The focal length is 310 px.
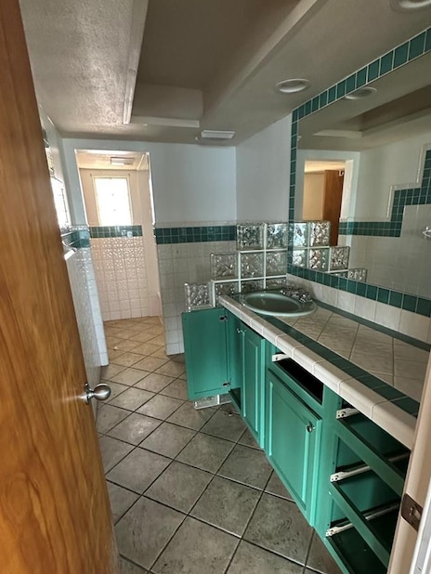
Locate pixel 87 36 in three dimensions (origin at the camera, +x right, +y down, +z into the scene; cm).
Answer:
(-49, -95, 136)

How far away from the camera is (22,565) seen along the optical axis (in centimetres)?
44

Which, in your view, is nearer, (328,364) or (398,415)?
(398,415)

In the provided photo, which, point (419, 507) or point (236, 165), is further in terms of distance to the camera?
point (236, 165)

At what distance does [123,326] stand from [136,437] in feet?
7.66

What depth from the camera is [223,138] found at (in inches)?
109

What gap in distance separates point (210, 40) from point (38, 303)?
6.10ft

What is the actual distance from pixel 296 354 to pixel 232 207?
2283 millimetres

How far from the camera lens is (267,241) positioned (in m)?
2.25

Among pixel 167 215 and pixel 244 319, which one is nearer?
pixel 244 319

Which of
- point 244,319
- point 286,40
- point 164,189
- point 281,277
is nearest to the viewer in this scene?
point 286,40

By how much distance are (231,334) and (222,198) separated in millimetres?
1644

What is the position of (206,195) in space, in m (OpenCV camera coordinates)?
(-0.07, -0.88, 3.23)

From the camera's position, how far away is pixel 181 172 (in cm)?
314

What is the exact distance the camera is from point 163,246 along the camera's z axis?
10.3ft

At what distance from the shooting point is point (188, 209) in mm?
3183

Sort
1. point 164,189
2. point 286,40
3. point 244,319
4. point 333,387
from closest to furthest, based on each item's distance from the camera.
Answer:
point 333,387, point 286,40, point 244,319, point 164,189

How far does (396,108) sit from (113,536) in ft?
7.09

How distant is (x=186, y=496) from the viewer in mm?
1604

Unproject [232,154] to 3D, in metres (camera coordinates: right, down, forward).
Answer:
(0.18, -1.26, 3.21)

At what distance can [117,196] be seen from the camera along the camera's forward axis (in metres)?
4.50

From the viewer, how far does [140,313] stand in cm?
458

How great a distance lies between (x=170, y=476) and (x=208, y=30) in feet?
8.01
